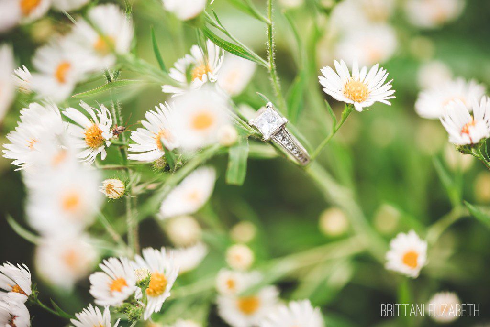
What is the distance between the diamond ring near <279, 133> and the white daisy near <356, 84>, measured point to point? Straight line: 2.1 cm.
Give the true size of the white daisy near <356, 84> along its longest axis. I make the white daisy near <356, 84> about 1.7 cm.
How far away does the square cut diamond sit from the point where this was shot? 9.9 cm or so.
For this image, determine the depth of the green leaf near <108, 87>. Estimated at 9.7 cm.
